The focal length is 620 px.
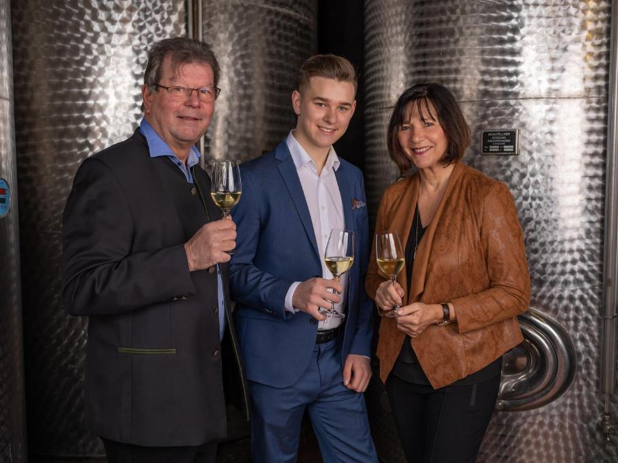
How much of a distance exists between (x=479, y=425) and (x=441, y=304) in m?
0.45

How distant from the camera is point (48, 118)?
3.24 m

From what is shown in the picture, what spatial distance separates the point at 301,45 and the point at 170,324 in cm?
242

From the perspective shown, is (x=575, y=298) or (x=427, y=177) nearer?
(x=427, y=177)

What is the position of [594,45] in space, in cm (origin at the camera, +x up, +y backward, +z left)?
(84, -283, -129)

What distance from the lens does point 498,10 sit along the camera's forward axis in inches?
115

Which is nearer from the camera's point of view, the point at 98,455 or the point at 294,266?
the point at 294,266

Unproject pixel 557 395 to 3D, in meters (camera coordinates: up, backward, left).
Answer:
(-0.78, -2.97, -1.18)

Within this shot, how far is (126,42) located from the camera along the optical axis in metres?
3.23

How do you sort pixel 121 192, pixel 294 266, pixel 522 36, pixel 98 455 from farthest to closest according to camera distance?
pixel 98 455, pixel 522 36, pixel 294 266, pixel 121 192

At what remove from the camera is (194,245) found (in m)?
1.78

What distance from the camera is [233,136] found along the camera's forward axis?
11.6 feet

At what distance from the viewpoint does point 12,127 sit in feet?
8.83

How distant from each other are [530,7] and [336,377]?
1887mm

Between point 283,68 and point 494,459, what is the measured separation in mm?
2411

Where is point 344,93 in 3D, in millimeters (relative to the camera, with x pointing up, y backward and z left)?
(509, -2298, -130)

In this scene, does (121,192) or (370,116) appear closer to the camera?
(121,192)

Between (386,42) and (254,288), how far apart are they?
1713 mm

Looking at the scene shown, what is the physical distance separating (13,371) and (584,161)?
2697 mm

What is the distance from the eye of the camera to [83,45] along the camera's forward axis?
10.5ft

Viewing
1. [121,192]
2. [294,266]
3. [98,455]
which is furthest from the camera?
[98,455]

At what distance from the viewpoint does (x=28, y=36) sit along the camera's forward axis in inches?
126

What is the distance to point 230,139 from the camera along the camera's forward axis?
11.6 ft
